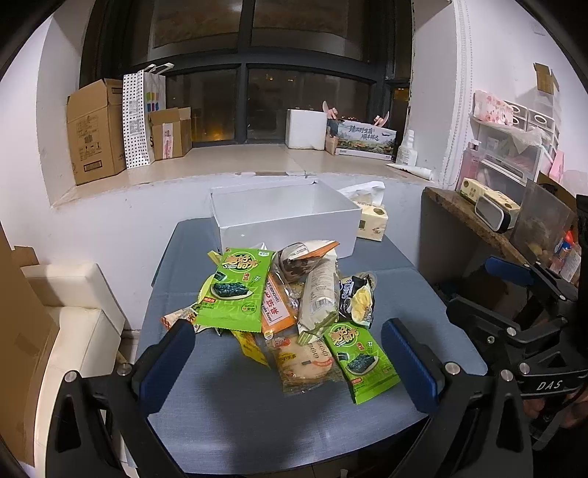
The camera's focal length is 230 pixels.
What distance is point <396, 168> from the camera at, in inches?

Approximately 31.8 in.

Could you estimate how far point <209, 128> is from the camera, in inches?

Point <209, 128> sits about 36.7 in away.

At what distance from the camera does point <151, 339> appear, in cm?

Close to 29.1 cm.

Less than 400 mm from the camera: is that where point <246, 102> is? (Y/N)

N

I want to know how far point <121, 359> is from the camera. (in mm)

Maybe 693 mm.

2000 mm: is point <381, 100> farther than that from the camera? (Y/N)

N

